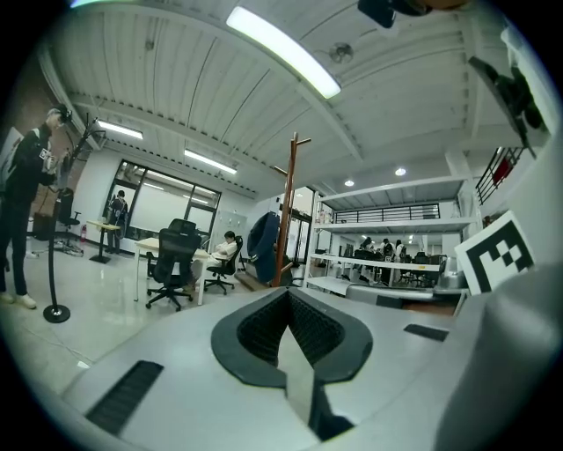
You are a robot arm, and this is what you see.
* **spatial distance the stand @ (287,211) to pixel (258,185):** 388 centimeters
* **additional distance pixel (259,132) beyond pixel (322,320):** 199 centimeters
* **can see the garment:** Y
